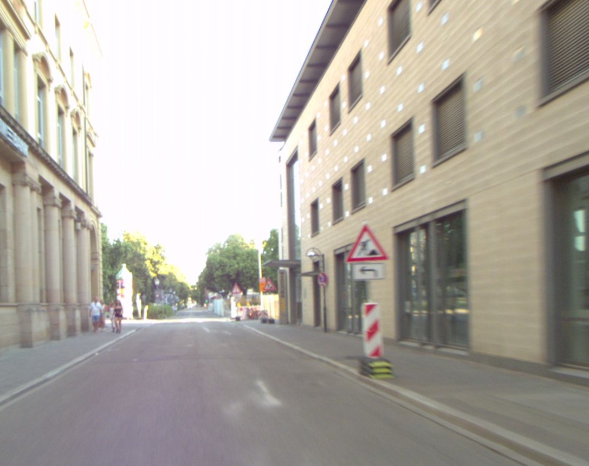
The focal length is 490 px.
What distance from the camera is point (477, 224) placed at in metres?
11.4

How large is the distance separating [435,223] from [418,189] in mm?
1232

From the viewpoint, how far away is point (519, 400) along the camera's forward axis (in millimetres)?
8149

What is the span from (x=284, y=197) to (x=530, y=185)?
73.4 feet

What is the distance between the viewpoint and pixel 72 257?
70.0 feet

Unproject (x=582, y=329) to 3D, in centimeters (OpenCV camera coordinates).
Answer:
(422, 157, 894)

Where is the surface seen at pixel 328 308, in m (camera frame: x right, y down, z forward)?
(1.21, 3.28, 21.90)

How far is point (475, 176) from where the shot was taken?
11510mm

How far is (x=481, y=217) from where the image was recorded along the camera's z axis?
36.9 feet

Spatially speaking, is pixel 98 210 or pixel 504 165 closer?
pixel 504 165

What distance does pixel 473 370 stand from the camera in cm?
1105

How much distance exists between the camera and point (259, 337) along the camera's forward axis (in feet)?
73.9

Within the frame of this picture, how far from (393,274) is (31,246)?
37.8ft

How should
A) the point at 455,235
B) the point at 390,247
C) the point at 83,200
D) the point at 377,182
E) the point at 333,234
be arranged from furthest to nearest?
the point at 83,200 > the point at 333,234 > the point at 377,182 > the point at 390,247 > the point at 455,235

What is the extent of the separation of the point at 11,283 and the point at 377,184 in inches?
474

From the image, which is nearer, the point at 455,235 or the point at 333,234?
the point at 455,235

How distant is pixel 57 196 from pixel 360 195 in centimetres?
1174

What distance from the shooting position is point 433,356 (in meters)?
12.9

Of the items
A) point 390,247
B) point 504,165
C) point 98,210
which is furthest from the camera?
point 98,210

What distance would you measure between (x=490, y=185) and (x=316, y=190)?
13443mm

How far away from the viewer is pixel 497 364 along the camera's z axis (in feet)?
34.3

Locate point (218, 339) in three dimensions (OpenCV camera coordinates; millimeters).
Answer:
(-3231, 4392, 20261)

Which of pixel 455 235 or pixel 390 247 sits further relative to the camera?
pixel 390 247
